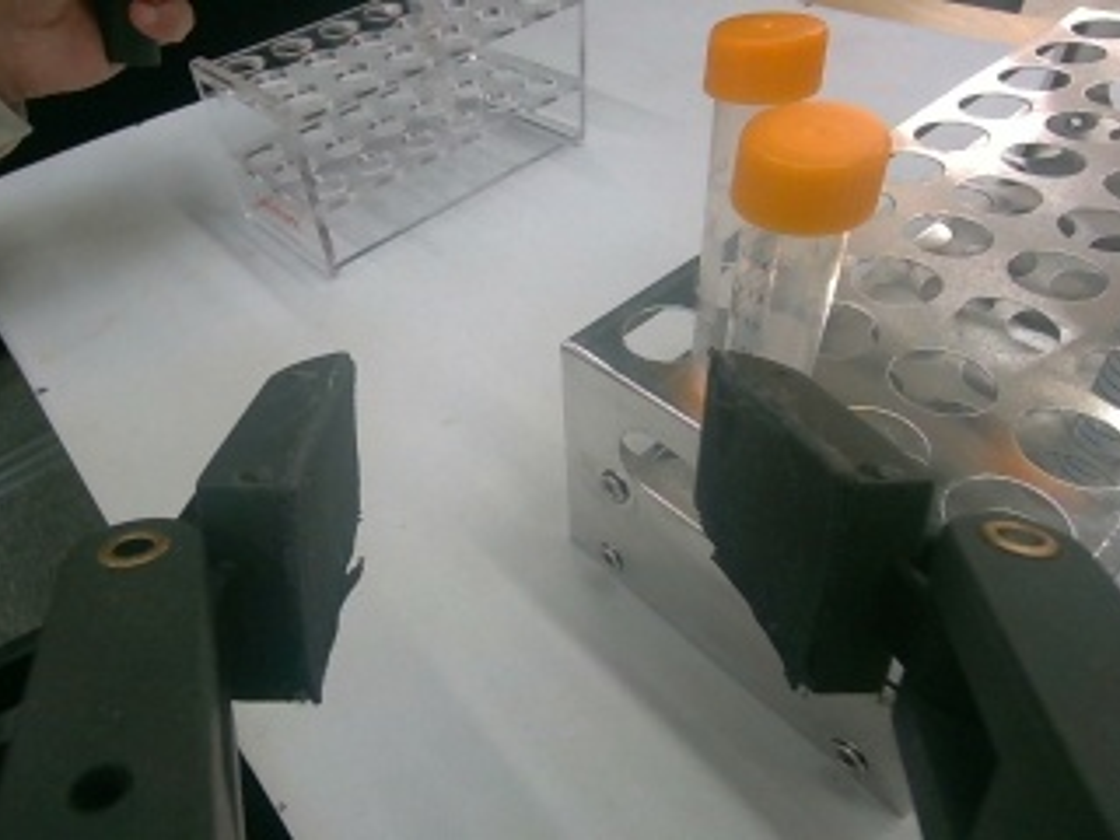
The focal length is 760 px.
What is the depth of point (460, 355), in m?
0.279
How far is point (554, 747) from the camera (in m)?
0.177
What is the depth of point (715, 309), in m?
0.167
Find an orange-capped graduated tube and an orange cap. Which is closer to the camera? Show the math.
Orange-capped graduated tube: at (813, 145), depth ≈ 10.8 cm
Orange cap: at (768, 47), depth ≈ 13.3 cm
Depths: 10.8 < 13.3
Closer to the camera: orange-capped graduated tube
